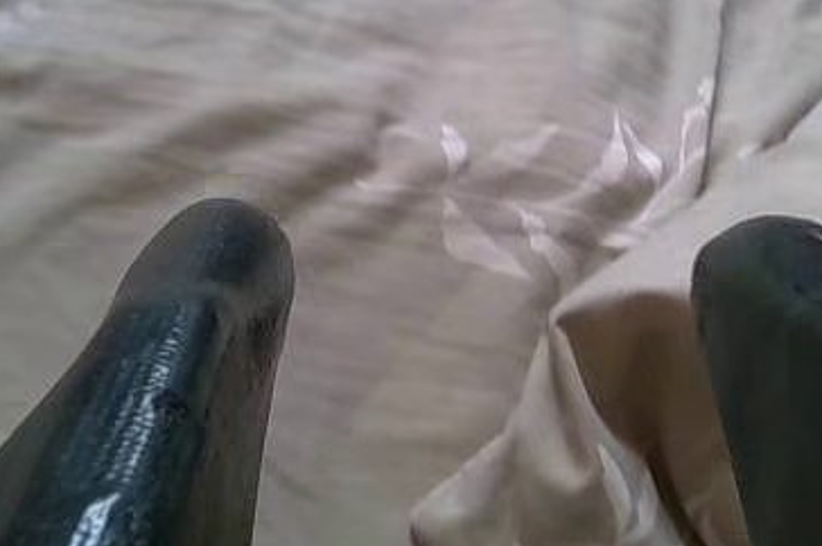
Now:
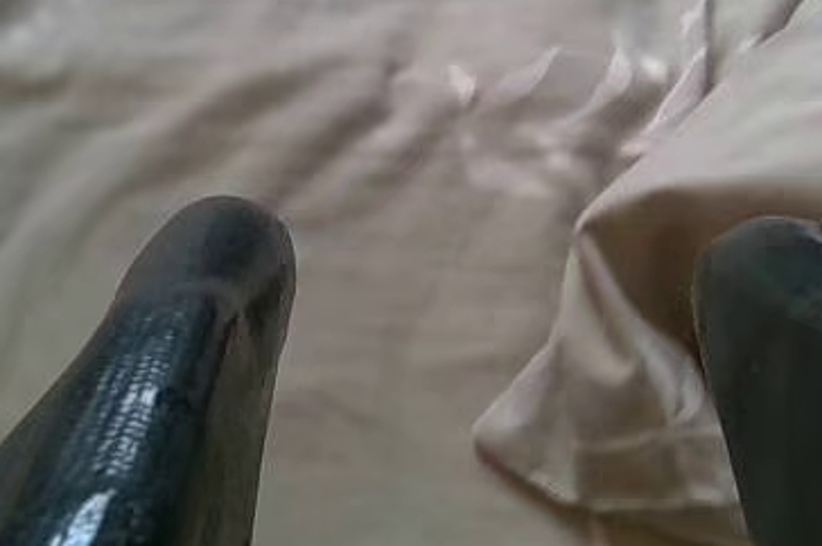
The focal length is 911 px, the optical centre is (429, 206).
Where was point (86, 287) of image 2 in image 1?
[24, 301]
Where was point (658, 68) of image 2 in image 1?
[654, 162]
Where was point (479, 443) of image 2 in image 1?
[415, 529]
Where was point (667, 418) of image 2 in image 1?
[617, 535]
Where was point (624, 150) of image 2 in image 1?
[609, 242]
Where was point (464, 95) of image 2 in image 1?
[453, 159]
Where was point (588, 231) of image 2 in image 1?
[561, 322]
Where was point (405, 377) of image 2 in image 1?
[348, 447]
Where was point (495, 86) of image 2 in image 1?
[487, 155]
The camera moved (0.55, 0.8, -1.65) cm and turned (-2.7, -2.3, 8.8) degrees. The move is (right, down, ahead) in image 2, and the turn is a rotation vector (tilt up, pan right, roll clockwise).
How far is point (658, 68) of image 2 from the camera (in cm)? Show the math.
Same point in image 1: (654, 162)
Lens distortion: small
Without the rotation = (654, 162) rotated by (2.7, 2.3, -8.8) degrees = (681, 81)
Shift in x = 681 - 658 = 23 px
Pixels from centre = 681 - 429 = 252 px
Depth = (focal length * move right - pixels from centre * move ahead) / shift = (911 * 0.55 - 252 * (-1.65)) / 23 = (501.05 - (-415.8)) / 23 = 916.85 / 23 = 39.9 cm
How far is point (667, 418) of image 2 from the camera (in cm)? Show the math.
Same point in image 1: (617, 535)
Lens distortion: small
Without the rotation = (617, 535) rotated by (2.7, 2.3, -8.8) degrees = (697, 455)
Shift in y = 455 - 418 = 37 px
Pixels from centre = 455 - 206 = 249 px
Depth = (focal length * move down - pixels from centre * move ahead) / shift = (911 * 0.8 - 249 * (-1.65)) / 37 = (728.8 - (-410.85)) / 37 = 1139.65 / 37 = 30.8 cm
